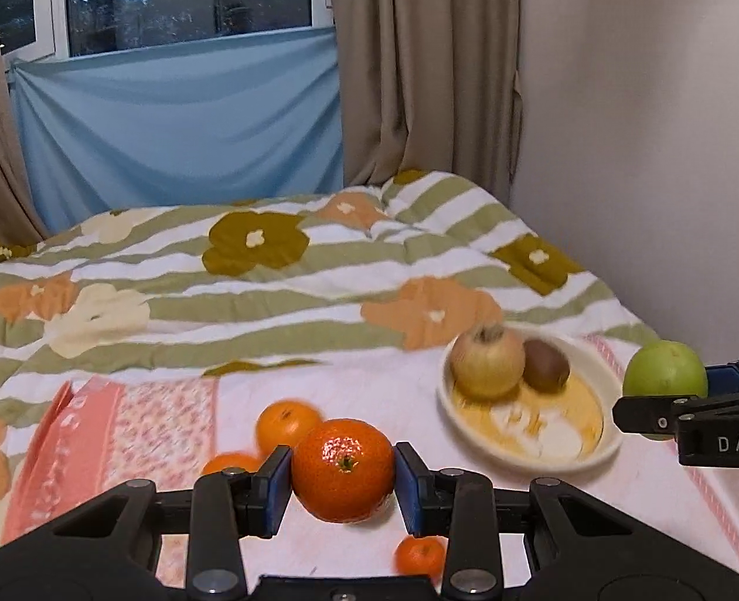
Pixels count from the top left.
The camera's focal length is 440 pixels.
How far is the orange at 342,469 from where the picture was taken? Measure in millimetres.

Approximately 126 mm

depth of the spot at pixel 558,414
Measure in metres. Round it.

Approximately 0.39 m

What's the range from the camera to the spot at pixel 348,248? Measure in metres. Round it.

Approximately 0.95 m

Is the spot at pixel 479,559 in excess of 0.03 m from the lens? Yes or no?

Yes

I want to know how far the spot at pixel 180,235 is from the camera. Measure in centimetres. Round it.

Approximately 105 cm

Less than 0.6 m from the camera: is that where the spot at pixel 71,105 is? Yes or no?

No

